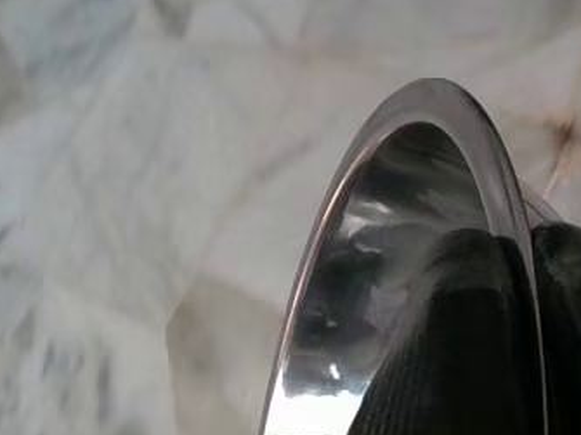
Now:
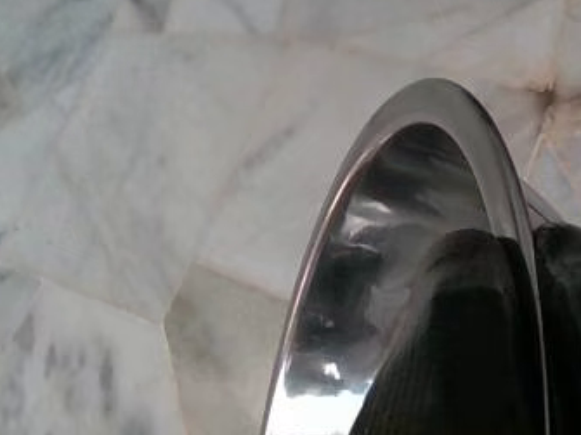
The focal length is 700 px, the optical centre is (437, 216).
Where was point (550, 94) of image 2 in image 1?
[568, 131]
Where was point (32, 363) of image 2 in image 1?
[29, 361]
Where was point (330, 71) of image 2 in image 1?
[349, 90]
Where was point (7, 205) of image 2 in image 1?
[16, 199]
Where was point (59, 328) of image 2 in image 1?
[60, 328]
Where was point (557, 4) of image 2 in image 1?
out of view
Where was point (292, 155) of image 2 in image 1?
[305, 171]
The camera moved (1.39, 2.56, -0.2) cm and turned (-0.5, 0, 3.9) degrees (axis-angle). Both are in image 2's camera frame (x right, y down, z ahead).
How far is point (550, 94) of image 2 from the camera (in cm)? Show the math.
In image 1: (568, 131)
Lens distortion: small
With the camera's turn undone = (568, 131) rotated by (0.5, 0, -3.9) degrees = (562, 116)
Shift in y = 116 - 94 = 22 px
Pixels from centre = 116 - 216 = -100 px
Depth = (focal length · move down - pixels from centre · move ahead) / shift = (700 · 2.56 - (-100) · (-0.2)) / 22 = (1792 - 20) / 22 = 1772 / 22 = 80.5 cm
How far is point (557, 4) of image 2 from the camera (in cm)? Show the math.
In image 1: out of view, so can't triangulate
Depth ≈ 82.6 cm
